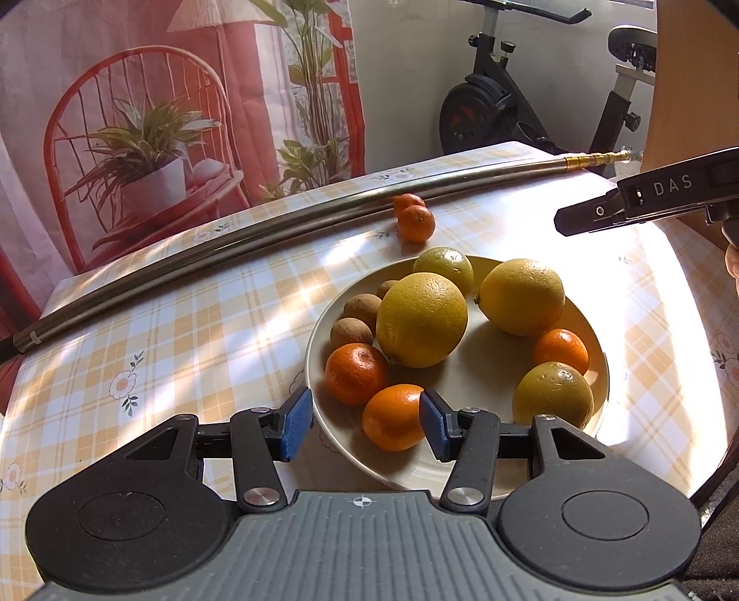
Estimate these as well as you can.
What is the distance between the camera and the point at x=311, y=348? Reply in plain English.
219 mm.

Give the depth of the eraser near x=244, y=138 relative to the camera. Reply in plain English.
I can't spot any eraser.

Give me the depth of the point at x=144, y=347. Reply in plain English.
The depth is 273 mm.

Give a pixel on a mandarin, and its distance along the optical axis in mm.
x=393, y=419, 161 mm

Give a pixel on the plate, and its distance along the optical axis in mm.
x=319, y=352, 224 mm

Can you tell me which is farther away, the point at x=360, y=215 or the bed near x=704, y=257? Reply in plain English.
I don't see a bed.

